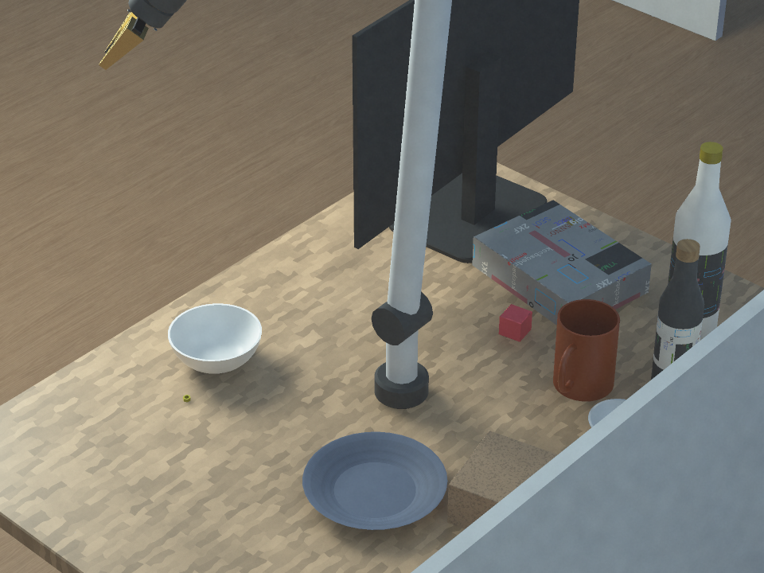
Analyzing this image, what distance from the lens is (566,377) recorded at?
102.71 inches

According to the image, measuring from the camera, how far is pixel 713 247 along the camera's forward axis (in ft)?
8.637

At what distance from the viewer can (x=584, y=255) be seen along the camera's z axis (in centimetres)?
280.4

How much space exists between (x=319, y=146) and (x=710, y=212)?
2264 millimetres

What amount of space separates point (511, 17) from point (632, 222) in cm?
172.4

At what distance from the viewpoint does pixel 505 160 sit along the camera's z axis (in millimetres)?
4726

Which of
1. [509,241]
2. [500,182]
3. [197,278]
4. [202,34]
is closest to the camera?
[509,241]

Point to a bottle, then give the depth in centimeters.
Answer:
(679, 309), 254.7 centimeters

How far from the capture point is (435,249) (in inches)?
114.17

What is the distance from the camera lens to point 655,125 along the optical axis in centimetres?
485.9

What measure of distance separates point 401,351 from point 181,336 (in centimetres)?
33.7

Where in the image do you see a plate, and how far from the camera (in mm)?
[375, 481], 2484 mm

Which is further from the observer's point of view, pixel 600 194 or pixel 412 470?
pixel 600 194

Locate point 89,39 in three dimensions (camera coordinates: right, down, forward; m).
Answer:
(-0.796, -0.672, 5.213)

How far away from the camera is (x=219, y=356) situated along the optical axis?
2.693m

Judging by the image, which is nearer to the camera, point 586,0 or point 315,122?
point 315,122

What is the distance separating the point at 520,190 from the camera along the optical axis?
9.910 feet

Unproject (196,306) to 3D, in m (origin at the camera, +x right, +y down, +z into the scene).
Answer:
(-0.262, 0.029, 2.711)

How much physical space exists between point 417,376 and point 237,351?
0.270m
